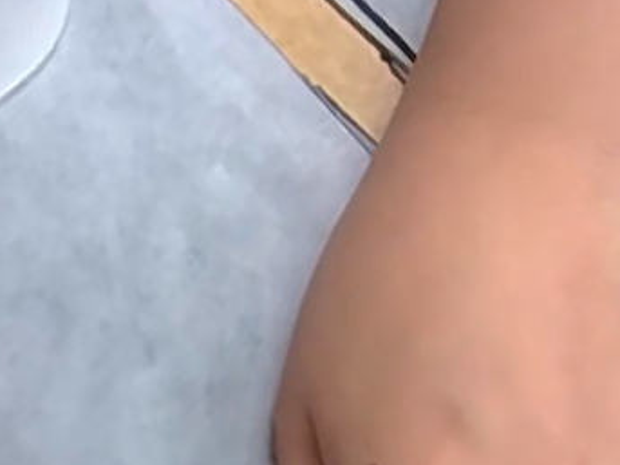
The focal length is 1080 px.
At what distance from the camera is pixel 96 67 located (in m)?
0.258

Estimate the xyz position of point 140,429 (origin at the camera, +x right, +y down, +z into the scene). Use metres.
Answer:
(-0.037, 0.044, 0.243)

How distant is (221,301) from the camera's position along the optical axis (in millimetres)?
247

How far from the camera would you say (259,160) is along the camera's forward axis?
0.837ft

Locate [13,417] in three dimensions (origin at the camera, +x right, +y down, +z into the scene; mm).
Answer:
(-65, 41, 244)

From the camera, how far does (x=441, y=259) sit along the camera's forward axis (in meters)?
0.201

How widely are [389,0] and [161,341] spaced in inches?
3.81

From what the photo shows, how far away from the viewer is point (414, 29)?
25.8 cm

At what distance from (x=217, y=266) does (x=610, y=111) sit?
0.095 m

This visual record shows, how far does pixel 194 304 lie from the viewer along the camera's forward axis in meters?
0.247

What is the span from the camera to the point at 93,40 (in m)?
0.260

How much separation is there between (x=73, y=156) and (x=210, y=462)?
0.077 meters

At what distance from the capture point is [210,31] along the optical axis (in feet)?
0.854

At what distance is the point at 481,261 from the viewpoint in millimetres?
200

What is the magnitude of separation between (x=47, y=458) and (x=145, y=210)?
0.059 m

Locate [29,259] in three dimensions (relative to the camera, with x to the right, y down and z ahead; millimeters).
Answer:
(-63, 6, 251)
